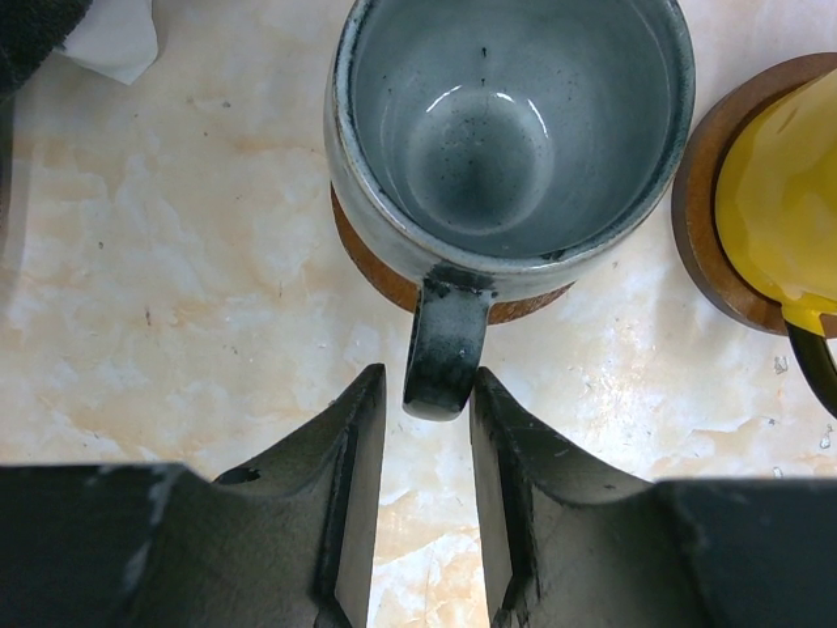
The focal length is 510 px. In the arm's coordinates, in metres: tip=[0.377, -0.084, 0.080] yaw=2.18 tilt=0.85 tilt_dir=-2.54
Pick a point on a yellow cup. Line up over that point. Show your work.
Yellow cup: pixel (777, 179)
Going straight down, the gripper lands at: (428, 380)
Error right in the image ≈ 0.108 m
Error up in the image ≈ 0.061 m
Image right, in the arm's axes = (cos(yaw), sin(yaw)) = (cos(2.18), sin(2.18)) = (-0.572, 0.820)
Image up, in the arm's axes = (-sin(yaw), cos(yaw)) = (-0.820, -0.572)
Move = error right × image right + error up × image up = 0.108 × (-0.572, 0.820) + 0.061 × (-0.820, -0.572) = (-0.112, 0.054) m
New position = tip + move = (0.377, -0.084) + (-0.112, 0.054) = (0.265, -0.030) m
Length of the move = √((-0.112)² + 0.054²) = 0.124 m
Lined up already (within 0.02 m)? 0.124 ≥ 0.02, so no
